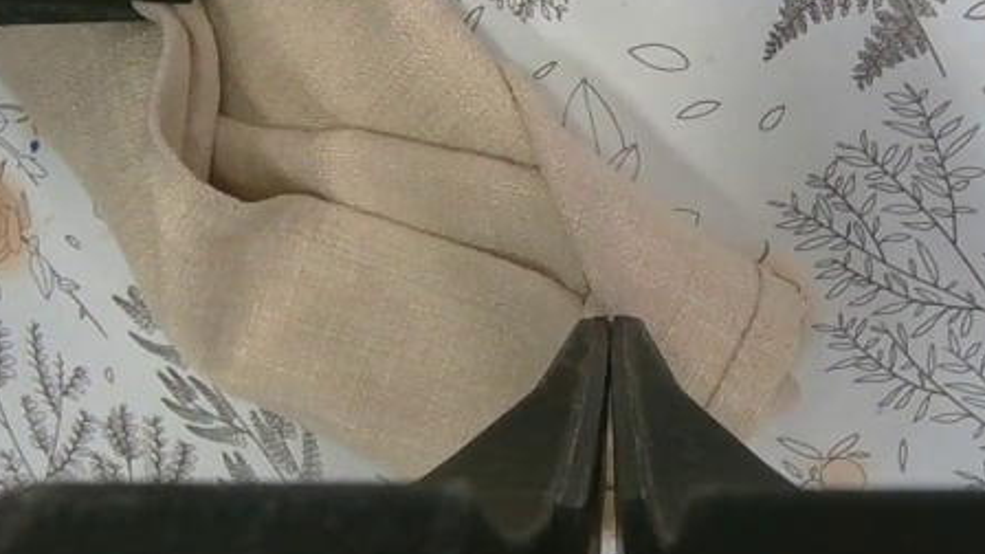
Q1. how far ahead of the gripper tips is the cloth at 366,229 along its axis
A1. 3.6 cm ahead.

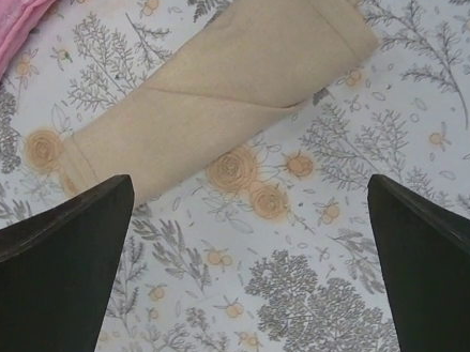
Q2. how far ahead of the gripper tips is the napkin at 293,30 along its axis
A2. 17.4 cm ahead.

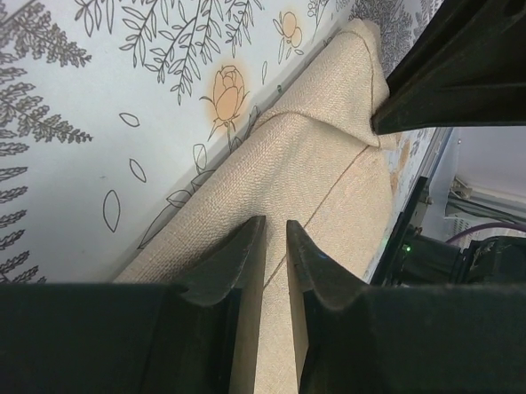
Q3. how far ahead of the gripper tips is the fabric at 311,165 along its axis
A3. 3.4 cm ahead.

